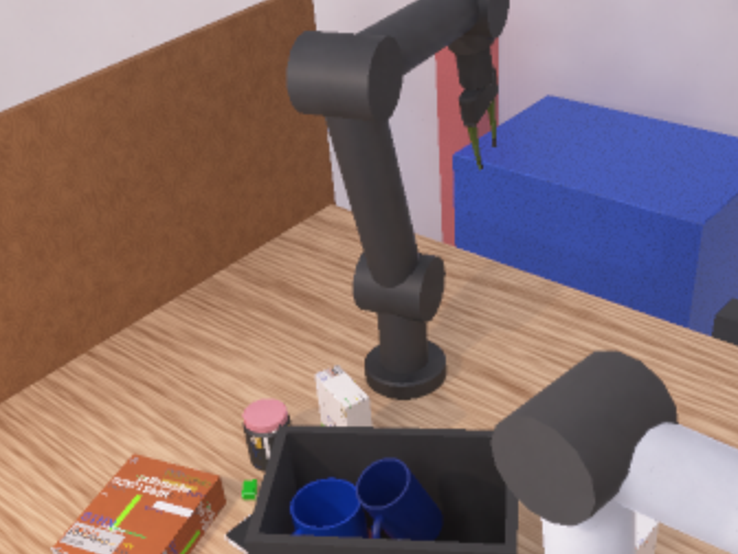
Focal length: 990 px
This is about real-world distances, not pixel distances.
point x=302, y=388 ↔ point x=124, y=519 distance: 0.42 m
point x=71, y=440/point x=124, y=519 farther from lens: point x=71, y=440
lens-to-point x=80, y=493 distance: 1.49 m
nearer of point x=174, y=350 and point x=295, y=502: point x=295, y=502
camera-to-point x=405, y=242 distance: 1.47 m
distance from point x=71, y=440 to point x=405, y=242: 0.64 m
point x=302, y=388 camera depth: 1.67 m
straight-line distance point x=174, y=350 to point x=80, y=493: 0.37 m
